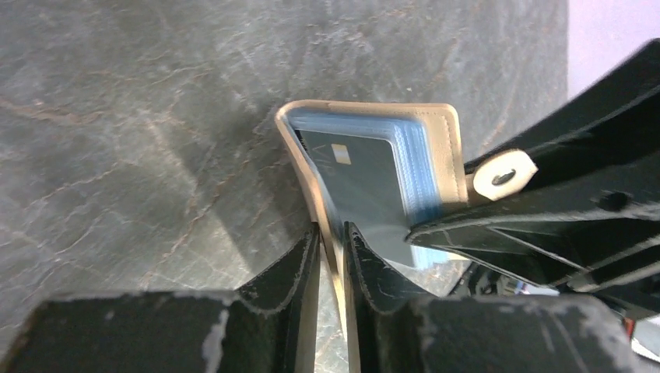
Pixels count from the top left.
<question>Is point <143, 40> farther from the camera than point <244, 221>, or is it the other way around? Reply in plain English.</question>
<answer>As for point <143, 40> and point <244, 221>, the farther away is point <244, 221>.</answer>
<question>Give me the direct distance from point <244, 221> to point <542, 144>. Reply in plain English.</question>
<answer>The estimated distance from point <542, 144> to point <244, 221> is 0.143 m.</answer>
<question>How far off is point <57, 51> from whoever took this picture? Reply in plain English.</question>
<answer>Point <57, 51> has a depth from the camera of 0.114 m.</answer>
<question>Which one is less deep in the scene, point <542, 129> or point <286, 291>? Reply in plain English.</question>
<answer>Looking at point <542, 129> and point <286, 291>, what sits nearer the lens is point <286, 291>.</answer>
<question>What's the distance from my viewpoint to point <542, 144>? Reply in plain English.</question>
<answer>The depth of point <542, 144> is 0.142 m.</answer>
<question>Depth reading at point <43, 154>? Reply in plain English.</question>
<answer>In camera coordinates, point <43, 154> has a depth of 0.116 m.</answer>
